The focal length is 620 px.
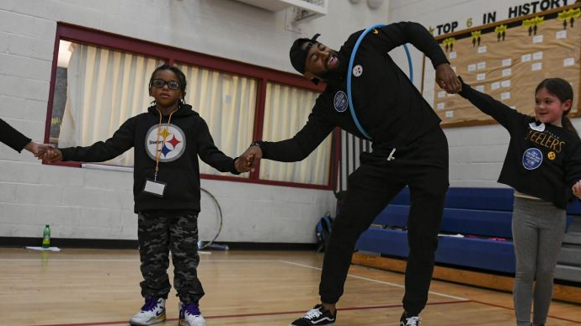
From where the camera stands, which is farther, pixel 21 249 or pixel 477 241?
pixel 21 249

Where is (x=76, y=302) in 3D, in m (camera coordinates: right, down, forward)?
(-1.06, 0.71, 3.35)

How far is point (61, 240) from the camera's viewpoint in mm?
6291

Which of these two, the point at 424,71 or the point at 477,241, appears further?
the point at 424,71

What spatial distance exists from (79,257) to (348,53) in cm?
357

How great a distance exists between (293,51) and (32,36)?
412 cm

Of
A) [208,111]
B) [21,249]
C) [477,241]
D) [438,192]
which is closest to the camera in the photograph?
[438,192]

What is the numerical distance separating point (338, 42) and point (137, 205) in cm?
526

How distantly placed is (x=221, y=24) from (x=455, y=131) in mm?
2834

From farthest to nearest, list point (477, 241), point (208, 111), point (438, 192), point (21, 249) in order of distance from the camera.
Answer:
1. point (208, 111)
2. point (21, 249)
3. point (477, 241)
4. point (438, 192)

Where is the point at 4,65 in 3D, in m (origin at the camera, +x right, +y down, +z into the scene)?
(-2.52, -0.87, 6.12)

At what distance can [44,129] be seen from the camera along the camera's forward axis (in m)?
6.25

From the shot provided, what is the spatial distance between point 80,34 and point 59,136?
101 centimetres

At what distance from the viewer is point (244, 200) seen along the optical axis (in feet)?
23.6

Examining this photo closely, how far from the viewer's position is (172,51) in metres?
6.83

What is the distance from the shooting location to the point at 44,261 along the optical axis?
5095 millimetres

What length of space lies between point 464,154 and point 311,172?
1962 millimetres

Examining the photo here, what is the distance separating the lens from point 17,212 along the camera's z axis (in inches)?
241

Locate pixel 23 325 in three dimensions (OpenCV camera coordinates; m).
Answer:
(-1.08, 0.67, 2.76)

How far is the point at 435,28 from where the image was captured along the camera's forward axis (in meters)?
7.24

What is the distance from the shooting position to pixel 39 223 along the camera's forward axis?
620 centimetres

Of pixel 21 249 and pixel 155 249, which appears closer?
pixel 155 249

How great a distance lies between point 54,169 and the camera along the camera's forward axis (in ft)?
20.6
